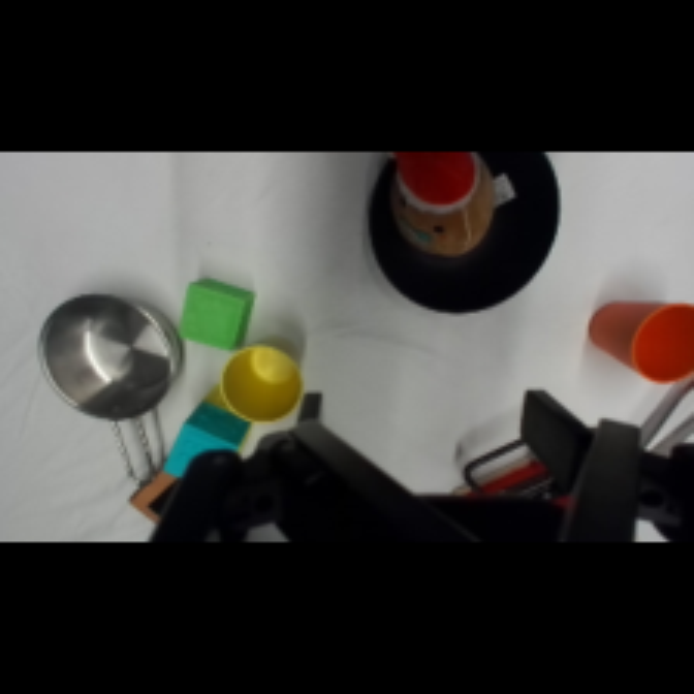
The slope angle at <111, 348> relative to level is 2 degrees.
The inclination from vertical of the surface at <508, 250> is 36 degrees.
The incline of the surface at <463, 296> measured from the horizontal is 55 degrees.
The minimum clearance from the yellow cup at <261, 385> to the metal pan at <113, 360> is 5.6 centimeters.
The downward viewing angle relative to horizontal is 77 degrees.
